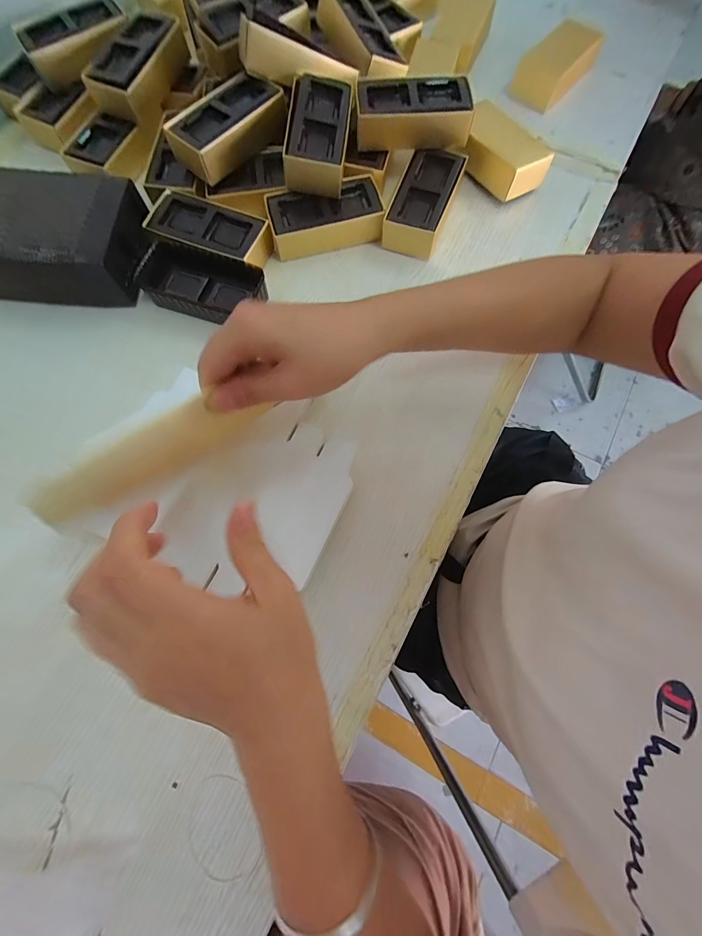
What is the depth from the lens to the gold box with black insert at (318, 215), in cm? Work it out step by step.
Edges: (270, 230), (383, 206)
True span parallel to the image plane ≈ 12.2 cm
Apparent span = √((383 - 270)² + (230 - 206)²) = 116 px
Focal length ≈ 340 px
Depth = focal length · true span / apparent span = 340 · 12.2 / 116 = 35.8 cm
